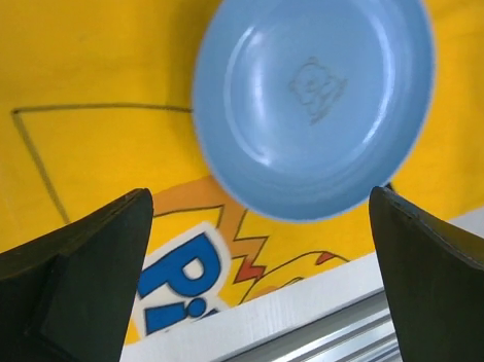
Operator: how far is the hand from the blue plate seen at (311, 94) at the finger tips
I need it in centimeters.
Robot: 17.2 cm
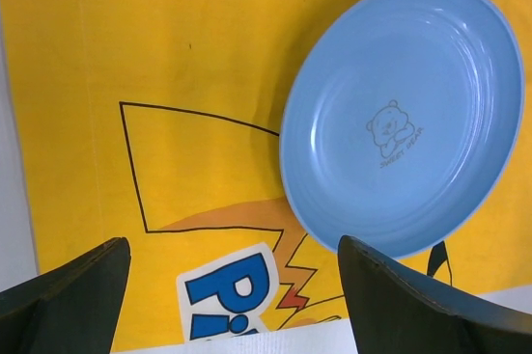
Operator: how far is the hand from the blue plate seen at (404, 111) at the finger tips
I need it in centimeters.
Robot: 20.7 cm
